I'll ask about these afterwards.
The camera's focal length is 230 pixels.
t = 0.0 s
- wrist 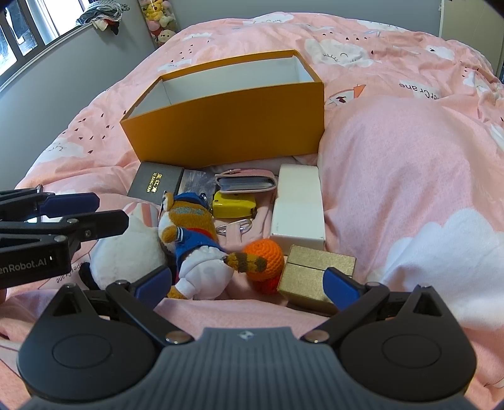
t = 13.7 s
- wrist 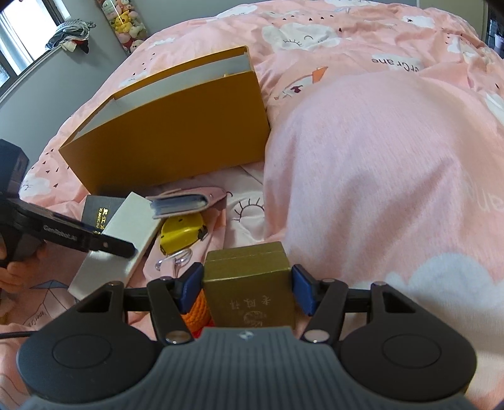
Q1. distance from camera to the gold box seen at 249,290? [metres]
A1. approx. 0.121m

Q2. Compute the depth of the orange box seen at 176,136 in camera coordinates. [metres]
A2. approx. 0.266m

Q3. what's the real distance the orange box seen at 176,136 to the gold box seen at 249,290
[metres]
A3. approx. 0.216m

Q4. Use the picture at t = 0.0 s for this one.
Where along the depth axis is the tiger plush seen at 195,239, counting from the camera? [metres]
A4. approx. 0.202m

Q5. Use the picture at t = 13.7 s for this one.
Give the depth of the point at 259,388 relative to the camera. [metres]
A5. approx. 0.040m

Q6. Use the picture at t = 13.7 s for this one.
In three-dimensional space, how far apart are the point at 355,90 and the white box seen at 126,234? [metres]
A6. approx. 0.286m

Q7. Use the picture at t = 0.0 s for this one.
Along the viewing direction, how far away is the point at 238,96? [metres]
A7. approx. 0.287m

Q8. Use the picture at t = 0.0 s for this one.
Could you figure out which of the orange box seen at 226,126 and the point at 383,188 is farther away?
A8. the orange box seen at 226,126

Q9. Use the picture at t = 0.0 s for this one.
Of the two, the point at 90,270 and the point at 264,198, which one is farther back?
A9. the point at 264,198

